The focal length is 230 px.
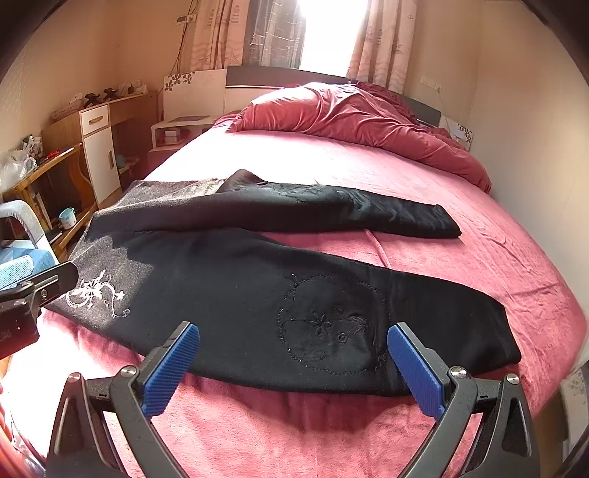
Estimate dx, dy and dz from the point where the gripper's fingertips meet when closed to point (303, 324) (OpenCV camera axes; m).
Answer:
(0.011, 0.045, 0.137)

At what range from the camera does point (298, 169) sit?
2.104 feet

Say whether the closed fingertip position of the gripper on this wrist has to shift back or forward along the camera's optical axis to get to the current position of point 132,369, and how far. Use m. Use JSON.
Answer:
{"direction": "back", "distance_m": 0.064}

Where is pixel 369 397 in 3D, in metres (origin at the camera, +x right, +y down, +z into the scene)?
(0.084, 0.158, 0.210)

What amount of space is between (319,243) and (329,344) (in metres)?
0.189

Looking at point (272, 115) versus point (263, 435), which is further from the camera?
point (272, 115)

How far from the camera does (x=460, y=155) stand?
42.45 inches

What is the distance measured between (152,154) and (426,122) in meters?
2.445

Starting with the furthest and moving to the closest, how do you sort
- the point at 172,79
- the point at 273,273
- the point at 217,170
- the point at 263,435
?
the point at 172,79
the point at 217,170
the point at 273,273
the point at 263,435

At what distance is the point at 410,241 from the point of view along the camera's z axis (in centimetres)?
44.6

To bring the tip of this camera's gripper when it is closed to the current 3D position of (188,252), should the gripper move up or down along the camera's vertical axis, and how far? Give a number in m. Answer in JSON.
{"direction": "up", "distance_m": 0.043}

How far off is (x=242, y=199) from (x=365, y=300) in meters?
0.256

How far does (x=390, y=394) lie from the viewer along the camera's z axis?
20.8 cm

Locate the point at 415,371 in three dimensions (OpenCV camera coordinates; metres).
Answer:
(0.054, 0.052, 0.082)

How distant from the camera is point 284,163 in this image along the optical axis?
0.666 metres

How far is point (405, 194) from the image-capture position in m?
0.640

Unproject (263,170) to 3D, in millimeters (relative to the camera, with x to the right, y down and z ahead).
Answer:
(-86, -242, 611)

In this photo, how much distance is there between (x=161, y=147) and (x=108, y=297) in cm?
171.7

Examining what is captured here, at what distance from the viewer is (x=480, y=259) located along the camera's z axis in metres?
0.451

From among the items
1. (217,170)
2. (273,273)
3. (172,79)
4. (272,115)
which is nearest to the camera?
(273,273)

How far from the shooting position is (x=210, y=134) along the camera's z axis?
94.9 centimetres

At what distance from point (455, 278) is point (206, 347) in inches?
17.78

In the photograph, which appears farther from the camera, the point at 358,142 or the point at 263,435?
the point at 358,142

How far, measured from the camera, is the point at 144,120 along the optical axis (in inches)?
58.62

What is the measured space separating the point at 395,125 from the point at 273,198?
3.535 feet

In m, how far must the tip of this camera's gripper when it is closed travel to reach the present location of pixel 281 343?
0.131

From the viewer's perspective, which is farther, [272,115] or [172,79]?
[172,79]
